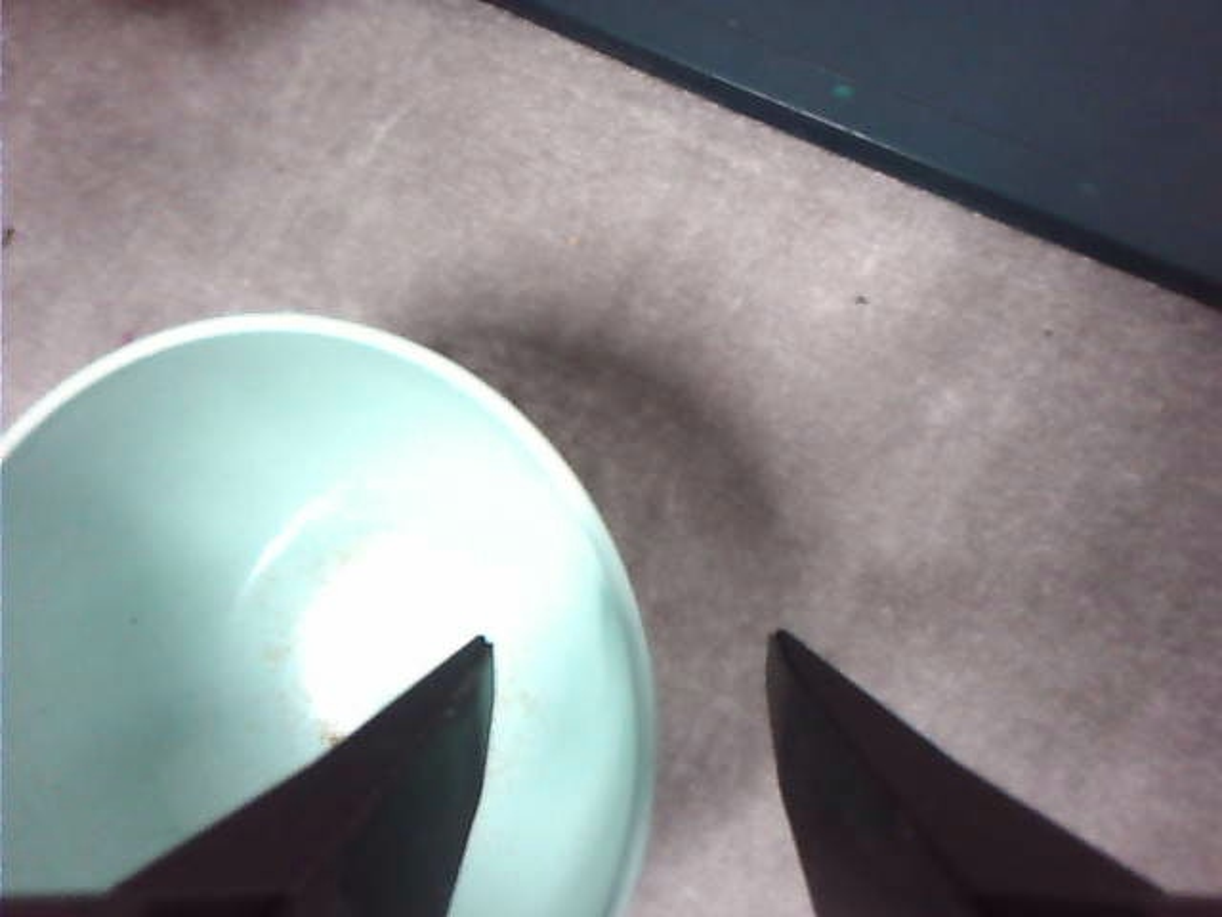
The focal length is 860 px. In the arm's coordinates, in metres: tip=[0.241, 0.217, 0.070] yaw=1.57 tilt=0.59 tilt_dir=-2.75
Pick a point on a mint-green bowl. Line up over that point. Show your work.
Mint-green bowl: pixel (270, 514)
Where the gripper would land: (633, 662)
Offset right in the image ~ -0.079 m
Offset up in the image ~ 0.025 m
Image right, in the arm's axes = (cos(yaw), sin(yaw)) = (cos(1.57), sin(1.57)) = (0.001, 1.000)
Image up, in the arm's axes = (-sin(yaw), cos(yaw)) = (-1.000, 0.001)
Move = offset right * image right + offset up * image up = -0.079 * (0.001, 1.000) + 0.025 * (-1.000, 0.001) = (-0.025, -0.079) m
Goal = tip + move = (0.241, 0.217) + (-0.025, -0.079) = (0.216, 0.138) m
Distance to move = sqrt((-0.025)**2 + (-0.079)**2) = 0.083 m
Lined up already (within 0.02 m)? 0.083 >= 0.02, so no
